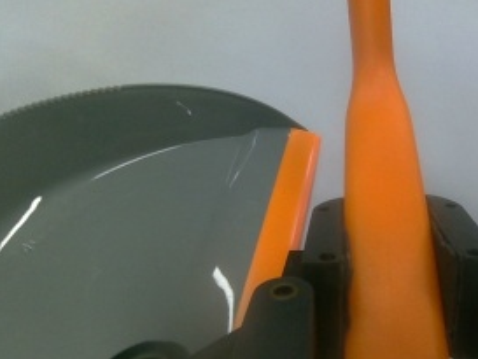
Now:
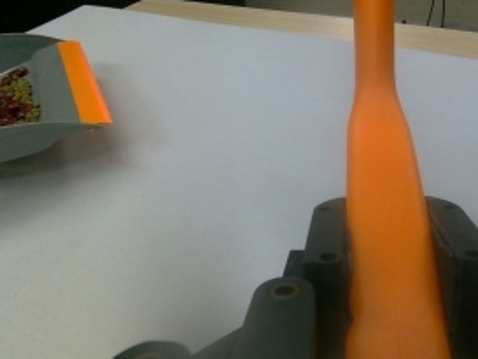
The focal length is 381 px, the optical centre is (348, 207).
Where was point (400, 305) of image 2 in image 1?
moved
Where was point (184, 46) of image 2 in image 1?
out of view
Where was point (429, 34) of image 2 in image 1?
out of view
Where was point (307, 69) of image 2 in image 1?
[473, 32]
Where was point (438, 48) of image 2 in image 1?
out of view
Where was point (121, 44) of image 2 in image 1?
out of view
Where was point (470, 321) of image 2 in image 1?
on the gripper
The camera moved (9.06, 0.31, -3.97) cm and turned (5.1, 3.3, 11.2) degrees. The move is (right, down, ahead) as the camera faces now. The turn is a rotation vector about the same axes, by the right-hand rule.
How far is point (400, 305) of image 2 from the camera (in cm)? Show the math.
In image 1: it moved, so can't triangulate
Depth ≈ 8.2 cm
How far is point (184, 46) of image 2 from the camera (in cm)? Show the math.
In image 1: out of view, so can't triangulate
Depth ≈ 40.1 cm
